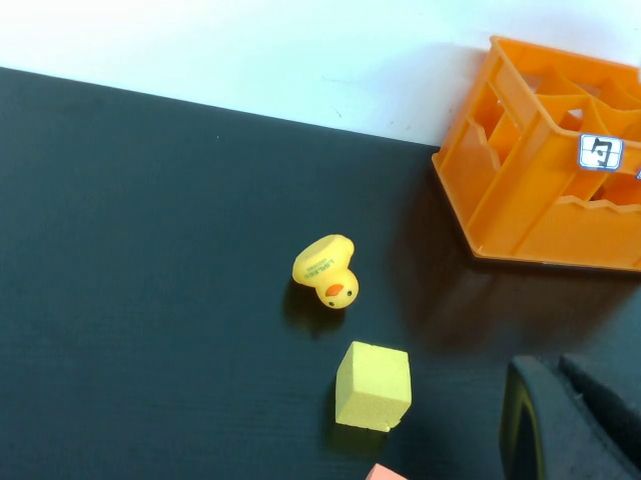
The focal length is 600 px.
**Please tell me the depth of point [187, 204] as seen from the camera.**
48.5 cm

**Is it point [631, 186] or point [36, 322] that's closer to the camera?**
point [36, 322]

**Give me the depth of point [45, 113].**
52.0 cm

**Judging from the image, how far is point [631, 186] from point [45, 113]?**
49.8 cm

